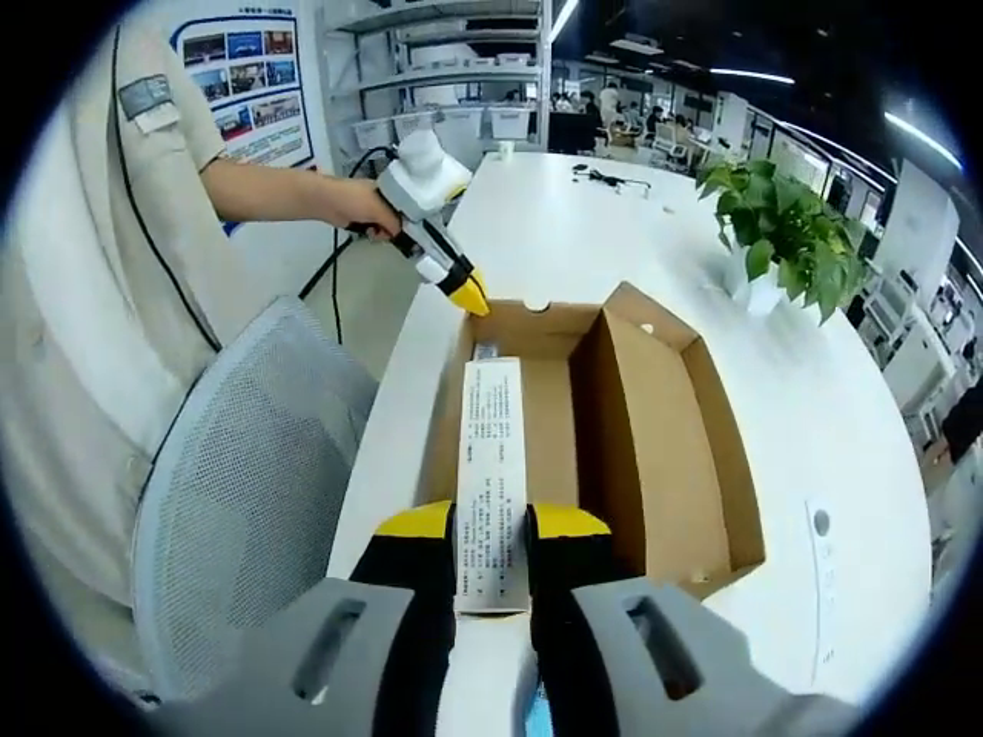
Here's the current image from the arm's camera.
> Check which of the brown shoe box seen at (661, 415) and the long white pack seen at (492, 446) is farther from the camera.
brown shoe box
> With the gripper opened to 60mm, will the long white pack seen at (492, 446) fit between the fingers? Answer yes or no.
yes
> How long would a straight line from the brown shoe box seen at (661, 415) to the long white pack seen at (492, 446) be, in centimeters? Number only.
21.9
